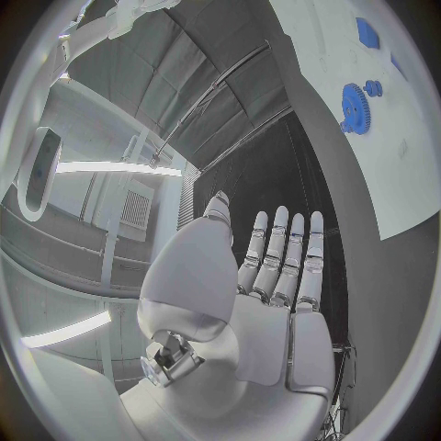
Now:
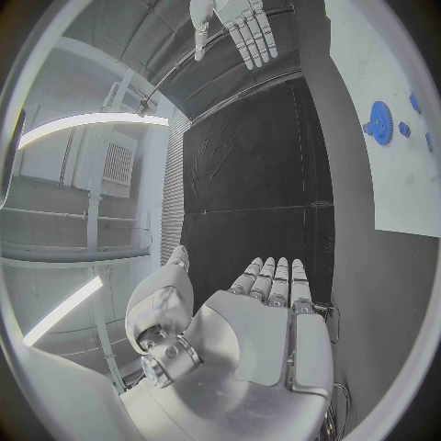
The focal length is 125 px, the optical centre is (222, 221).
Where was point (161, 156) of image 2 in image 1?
[175, 205]
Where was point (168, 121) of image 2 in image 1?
[181, 172]
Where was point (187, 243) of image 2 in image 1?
hidden
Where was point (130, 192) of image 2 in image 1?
[145, 236]
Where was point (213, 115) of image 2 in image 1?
[219, 163]
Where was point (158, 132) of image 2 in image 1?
[173, 183]
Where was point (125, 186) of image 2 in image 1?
[141, 230]
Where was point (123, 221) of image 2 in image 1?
[138, 264]
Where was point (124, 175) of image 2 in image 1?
[141, 220]
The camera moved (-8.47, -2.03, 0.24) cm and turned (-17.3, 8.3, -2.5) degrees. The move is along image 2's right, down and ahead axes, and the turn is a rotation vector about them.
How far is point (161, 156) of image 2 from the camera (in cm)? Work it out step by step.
In image 1: (175, 205)
Lens distortion: too large to triangulate
Estimated depth ≈ 150.4 cm
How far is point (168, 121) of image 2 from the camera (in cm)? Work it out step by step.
In image 1: (181, 172)
Lens distortion: too large to triangulate
Estimated depth ≈ 140.7 cm
